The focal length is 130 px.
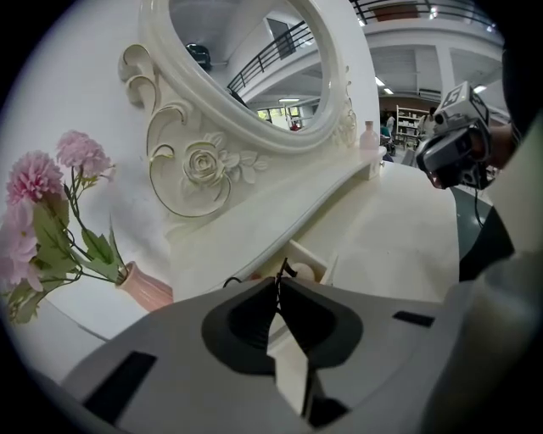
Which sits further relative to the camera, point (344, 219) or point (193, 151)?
point (344, 219)

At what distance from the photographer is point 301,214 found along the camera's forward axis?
180 millimetres

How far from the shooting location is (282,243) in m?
0.157

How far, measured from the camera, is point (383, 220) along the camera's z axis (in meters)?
0.238

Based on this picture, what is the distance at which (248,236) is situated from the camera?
17.3 cm

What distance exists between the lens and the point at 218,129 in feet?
0.559

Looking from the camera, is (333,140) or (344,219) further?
(333,140)

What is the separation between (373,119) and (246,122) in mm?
970

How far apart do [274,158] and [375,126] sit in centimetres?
98.2

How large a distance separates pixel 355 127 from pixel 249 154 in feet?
1.531

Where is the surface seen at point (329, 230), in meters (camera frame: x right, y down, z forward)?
(0.120, 0.032, 0.261)

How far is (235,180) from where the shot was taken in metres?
0.223

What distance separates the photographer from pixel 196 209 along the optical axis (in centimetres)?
19.5

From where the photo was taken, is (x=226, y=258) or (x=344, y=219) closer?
(x=226, y=258)

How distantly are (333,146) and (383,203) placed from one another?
9.42 inches

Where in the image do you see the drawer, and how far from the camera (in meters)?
(316, 261), 0.141 meters

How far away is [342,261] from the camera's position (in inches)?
7.82

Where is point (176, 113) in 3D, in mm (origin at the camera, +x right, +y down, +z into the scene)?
(-135, -144, 123)
